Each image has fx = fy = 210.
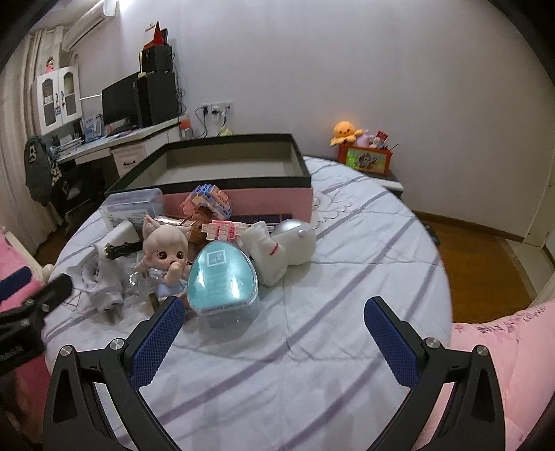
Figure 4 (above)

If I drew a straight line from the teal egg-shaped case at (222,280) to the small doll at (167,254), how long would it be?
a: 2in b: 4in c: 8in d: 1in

a

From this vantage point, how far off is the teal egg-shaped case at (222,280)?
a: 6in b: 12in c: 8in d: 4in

a

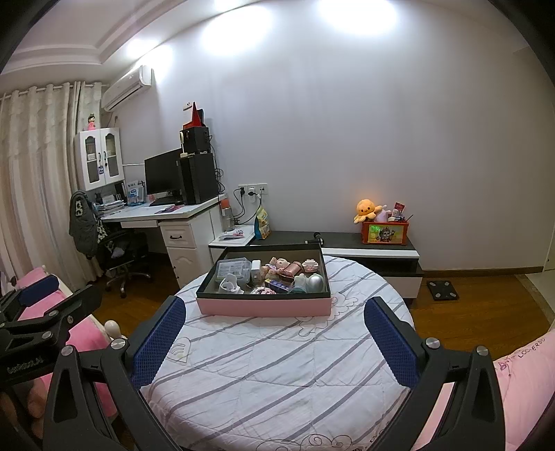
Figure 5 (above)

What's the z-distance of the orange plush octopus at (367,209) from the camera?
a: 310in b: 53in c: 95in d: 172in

b

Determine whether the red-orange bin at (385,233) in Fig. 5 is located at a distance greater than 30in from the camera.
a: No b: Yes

b

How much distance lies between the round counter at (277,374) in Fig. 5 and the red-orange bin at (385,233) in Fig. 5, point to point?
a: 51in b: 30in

a

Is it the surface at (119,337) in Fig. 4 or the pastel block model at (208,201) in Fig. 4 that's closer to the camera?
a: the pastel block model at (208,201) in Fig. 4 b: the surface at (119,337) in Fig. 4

b

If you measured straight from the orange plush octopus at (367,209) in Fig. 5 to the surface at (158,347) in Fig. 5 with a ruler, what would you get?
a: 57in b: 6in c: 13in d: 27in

a

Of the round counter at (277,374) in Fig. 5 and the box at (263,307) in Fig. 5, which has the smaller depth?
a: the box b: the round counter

b

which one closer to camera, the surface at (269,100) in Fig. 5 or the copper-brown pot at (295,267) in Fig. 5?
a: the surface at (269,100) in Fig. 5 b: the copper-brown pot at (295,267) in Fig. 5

b

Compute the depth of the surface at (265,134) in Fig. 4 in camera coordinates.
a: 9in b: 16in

b

